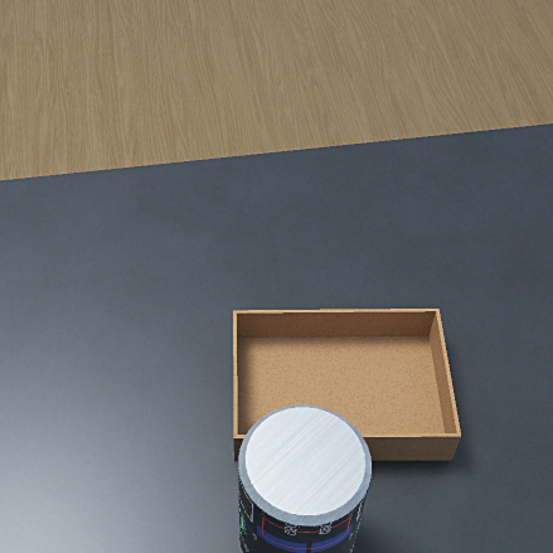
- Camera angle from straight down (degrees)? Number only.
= 39
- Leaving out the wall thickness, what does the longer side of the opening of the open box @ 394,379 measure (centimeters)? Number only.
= 14.4
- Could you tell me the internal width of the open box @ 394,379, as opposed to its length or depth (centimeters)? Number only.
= 9.9
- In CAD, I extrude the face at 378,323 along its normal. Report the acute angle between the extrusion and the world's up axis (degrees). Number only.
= 90
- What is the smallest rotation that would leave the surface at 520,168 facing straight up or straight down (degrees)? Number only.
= 0
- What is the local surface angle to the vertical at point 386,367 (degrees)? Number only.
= 90
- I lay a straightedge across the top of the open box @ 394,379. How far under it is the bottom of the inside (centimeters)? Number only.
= 3.1
